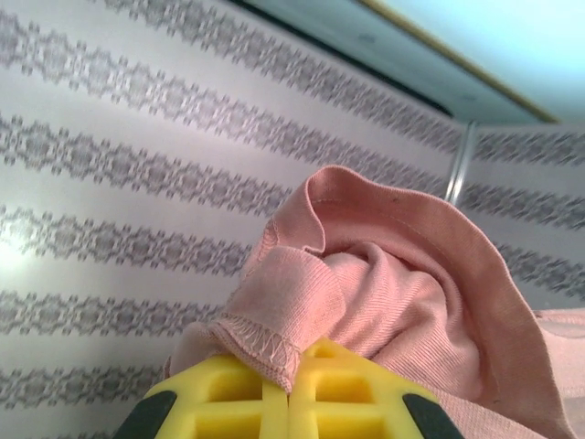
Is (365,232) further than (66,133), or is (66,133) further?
(66,133)

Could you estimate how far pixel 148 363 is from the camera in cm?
69.4

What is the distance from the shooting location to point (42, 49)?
0.519 metres

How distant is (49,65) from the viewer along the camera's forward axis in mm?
527

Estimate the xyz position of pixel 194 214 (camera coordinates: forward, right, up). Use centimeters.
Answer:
(67.9, -17.4, 1.5)

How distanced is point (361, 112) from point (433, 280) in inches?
28.73

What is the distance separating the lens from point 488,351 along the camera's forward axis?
0.141 meters

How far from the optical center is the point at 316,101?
0.756 metres

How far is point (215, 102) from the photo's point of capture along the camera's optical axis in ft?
2.149

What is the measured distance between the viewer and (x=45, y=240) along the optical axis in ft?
1.869

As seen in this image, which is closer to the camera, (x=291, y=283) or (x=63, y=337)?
(x=291, y=283)

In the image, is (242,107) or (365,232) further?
(242,107)

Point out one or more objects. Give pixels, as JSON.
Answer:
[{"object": "t-shirt", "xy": [393, 293]}]

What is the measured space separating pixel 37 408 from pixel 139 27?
663 millimetres

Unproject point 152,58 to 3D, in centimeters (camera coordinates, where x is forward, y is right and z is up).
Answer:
(59.1, -22.2, 27.1)

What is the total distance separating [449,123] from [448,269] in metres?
0.933

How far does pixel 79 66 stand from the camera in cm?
54.5

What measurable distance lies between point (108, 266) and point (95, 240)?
51 mm
